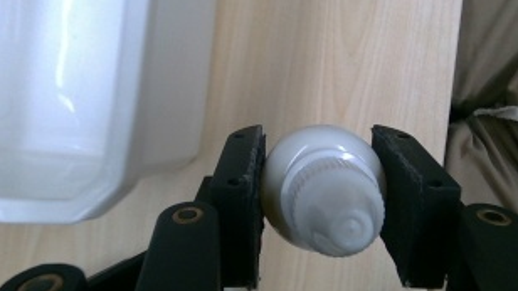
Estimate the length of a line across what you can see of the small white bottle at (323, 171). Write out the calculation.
True size: about 3.2 cm
Endpoints: (323, 125), (323, 253)
Size in the image = 253 - 125 = 128 px
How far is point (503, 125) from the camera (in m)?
0.35
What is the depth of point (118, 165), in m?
0.11
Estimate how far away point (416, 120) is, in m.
0.24
